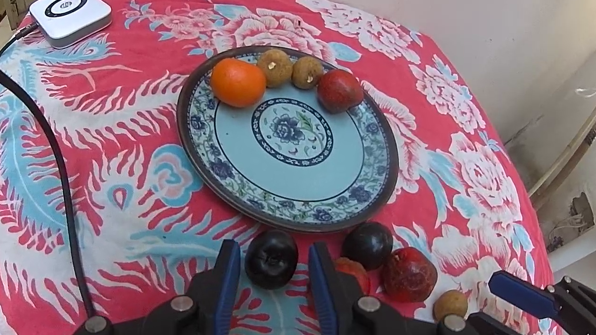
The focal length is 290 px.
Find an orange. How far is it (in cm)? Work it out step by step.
Location: (237, 83)
Edges: (210, 74), (264, 92)
Size in pixels = sqrt((264 - 210)^2 + (92 - 74)^2) = 57 px
Real size ≈ 3.5 cm
Depth = focal length * real size / size in pixels = 290 * 3.5 / 57 = 17.8 cm
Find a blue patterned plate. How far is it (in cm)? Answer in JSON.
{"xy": [295, 166], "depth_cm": 17.4}
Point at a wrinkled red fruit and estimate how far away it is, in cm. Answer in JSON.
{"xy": [410, 276], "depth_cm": 13.2}
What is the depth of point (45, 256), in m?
0.11
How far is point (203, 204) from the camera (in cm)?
14.8
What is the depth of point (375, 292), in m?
0.15
